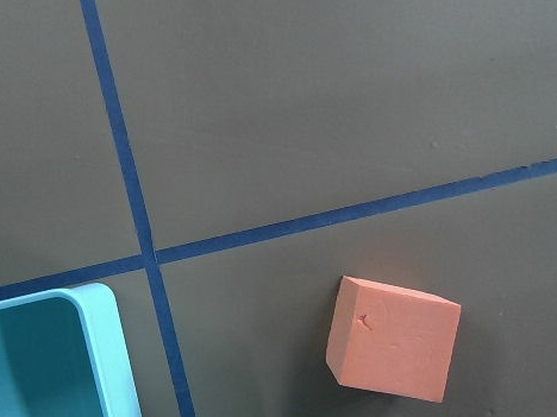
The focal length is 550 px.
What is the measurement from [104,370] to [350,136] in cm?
22.0

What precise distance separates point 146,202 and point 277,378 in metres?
0.15

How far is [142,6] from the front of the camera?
14.74 inches

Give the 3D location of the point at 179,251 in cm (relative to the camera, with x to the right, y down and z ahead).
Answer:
(-6.8, 2.9, 37.5)

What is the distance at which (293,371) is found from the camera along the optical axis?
0.38m

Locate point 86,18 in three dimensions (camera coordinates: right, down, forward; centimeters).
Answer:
(-12.9, -12.8, 37.1)

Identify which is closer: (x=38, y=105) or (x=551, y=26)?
(x=38, y=105)

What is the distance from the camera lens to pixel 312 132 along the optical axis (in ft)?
1.26

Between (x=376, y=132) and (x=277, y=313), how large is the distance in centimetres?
14.2

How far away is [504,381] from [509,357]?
0.060ft

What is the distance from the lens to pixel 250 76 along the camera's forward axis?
38.0 cm

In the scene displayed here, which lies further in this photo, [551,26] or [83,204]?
[551,26]

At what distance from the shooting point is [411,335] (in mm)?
329

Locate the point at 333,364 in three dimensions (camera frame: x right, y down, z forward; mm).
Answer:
(35, 99, 350)

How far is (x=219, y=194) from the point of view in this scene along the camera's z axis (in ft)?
1.24

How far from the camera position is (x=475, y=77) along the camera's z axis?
39.3 cm

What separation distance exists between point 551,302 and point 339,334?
160 millimetres

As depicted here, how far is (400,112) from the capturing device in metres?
0.39

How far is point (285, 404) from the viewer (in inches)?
14.99

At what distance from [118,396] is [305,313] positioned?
13.7 cm
